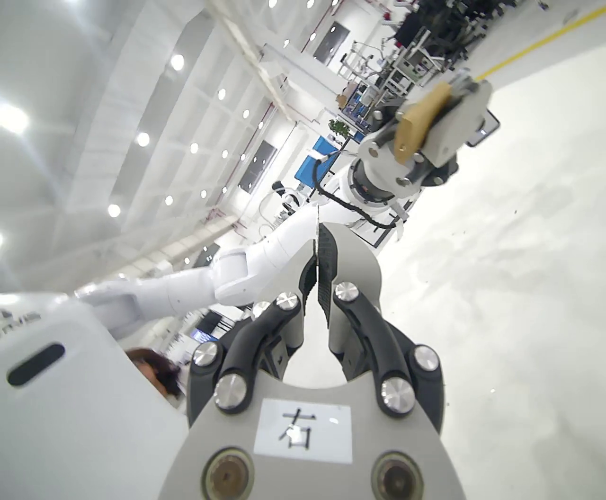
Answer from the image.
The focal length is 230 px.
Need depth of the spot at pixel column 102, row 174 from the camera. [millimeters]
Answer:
3259
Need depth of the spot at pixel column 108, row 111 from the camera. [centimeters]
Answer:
282.0
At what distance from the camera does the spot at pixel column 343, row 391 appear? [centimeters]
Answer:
6.2
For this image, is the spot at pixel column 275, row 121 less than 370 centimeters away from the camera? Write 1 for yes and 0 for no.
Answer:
0
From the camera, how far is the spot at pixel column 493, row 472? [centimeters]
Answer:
17.0
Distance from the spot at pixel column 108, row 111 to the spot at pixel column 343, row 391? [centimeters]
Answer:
434.6
